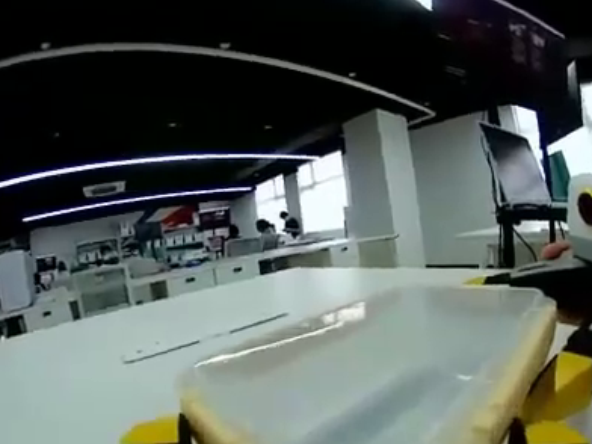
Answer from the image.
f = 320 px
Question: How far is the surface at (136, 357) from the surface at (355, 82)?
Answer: 3.77m

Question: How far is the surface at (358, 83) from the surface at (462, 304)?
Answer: 3.87m

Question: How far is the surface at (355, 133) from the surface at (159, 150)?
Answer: 3.19m

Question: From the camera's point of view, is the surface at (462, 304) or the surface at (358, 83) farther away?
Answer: The surface at (358, 83)

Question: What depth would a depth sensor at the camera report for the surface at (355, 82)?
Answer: 3.54m

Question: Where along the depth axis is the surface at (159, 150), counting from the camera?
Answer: 4.92m

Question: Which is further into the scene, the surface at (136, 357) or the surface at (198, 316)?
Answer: The surface at (198, 316)

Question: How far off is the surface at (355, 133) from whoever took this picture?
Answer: 4.72m

